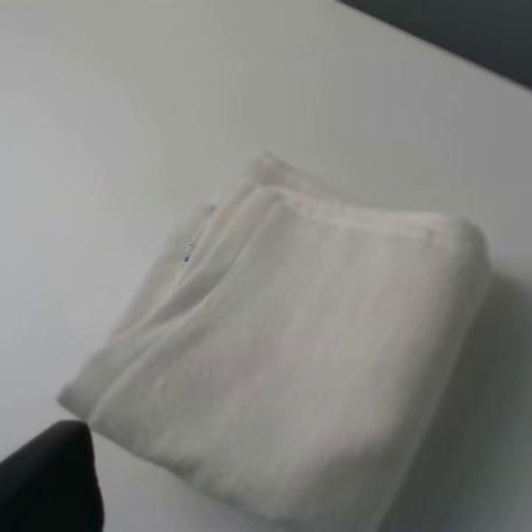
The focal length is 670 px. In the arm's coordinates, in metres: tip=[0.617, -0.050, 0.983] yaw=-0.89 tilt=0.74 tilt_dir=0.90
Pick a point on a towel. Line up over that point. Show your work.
Towel: pixel (302, 378)
Going straight down, the gripper lands at: (419, 474)
Error right in the picture ~ -0.055 m
Error up in the picture ~ 0.046 m
Picture right, in the arm's axes = (cos(yaw), sin(yaw)) = (cos(-0.89), sin(-0.89)) = (0.629, -0.777)
Picture up, in the arm's axes = (-sin(yaw), cos(yaw)) = (0.777, 0.629)
Move = error right * picture right + error up * picture up = -0.055 * (0.629, -0.777) + 0.046 * (0.777, 0.629) = (0.001, 0.072) m
New position = tip + move = (0.617, -0.050) + (0.001, 0.072) = (0.618, 0.022) m
Distance to move = sqrt(0.001**2 + 0.072**2) = 0.072 m
Lined up already (within 0.02 m)? 0.072 >= 0.02, so no
